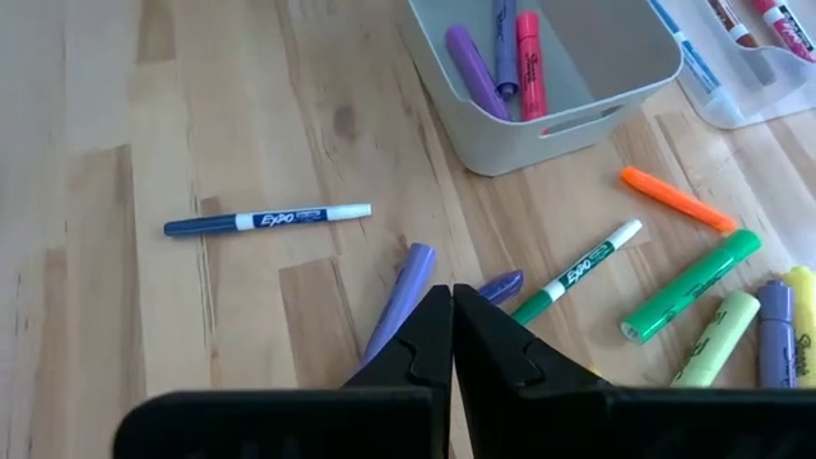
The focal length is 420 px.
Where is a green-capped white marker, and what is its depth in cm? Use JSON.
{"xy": [580, 270], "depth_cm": 27.8}
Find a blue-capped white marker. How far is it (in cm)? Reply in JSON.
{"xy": [267, 219], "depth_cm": 28.1}
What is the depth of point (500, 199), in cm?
30.3
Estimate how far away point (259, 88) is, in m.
0.32
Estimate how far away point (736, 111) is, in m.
0.34
